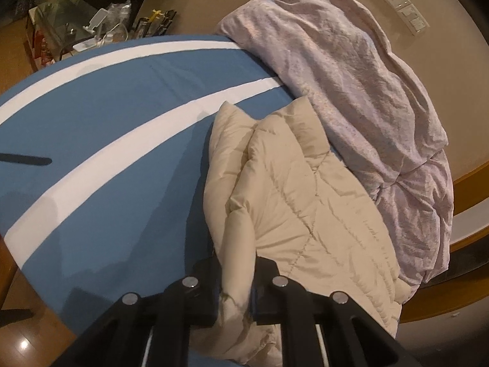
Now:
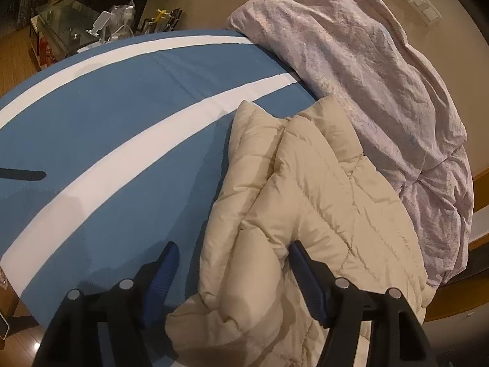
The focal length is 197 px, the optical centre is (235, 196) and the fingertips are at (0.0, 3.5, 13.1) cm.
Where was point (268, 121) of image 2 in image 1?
[245, 122]
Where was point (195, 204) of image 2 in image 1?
[173, 196]
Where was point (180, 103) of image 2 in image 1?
[168, 104]
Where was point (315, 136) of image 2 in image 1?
[284, 130]
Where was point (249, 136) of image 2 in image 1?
[228, 133]
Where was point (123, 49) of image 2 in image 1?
[120, 52]
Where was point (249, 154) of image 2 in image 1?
[229, 148]
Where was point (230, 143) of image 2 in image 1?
[211, 139]
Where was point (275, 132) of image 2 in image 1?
[249, 130]
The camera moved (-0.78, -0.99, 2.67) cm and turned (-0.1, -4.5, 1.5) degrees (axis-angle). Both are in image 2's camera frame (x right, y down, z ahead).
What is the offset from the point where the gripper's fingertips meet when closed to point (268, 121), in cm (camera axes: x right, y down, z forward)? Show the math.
Match in image 1: (245, 122)
Lens distortion: too large to triangulate
Estimated depth ≈ 15.6 cm
Right of the camera ≈ 2.8 cm
Down from the camera ≈ -6.3 cm
Offset = (right, down, depth) - fingertips = (2.8, -6.3, 15.6) - (0.0, 3.5, 13.1) = (2.8, -9.8, 2.5) cm
If I closed now, would that point be between the fingertips? no
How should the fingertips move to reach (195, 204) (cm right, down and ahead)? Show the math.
Match in image 1: (173, 196)
Lens distortion: small
Corrected for the turn = (173, 196) rotated by (0.1, 4.5, -1.5) degrees = (190, 197)
Disparity in y = 197 - 204 = -7 px, too small to triangulate
Estimated depth ≈ 14.4 cm
Right of the camera = (x - centre x) · depth / focal length = (195 - 235) · 14.4 / 197 = -2.9 cm
Down from the camera = (y - centre y) · depth / focal length = (204 - 196) · 14.4 / 197 = 0.6 cm
Offset = (right, down, depth) - fingertips = (-2.9, 0.6, 14.4) - (0.0, 3.5, 13.1) = (-2.9, -2.9, 1.3) cm
If I closed now, would that point be between the fingertips? no
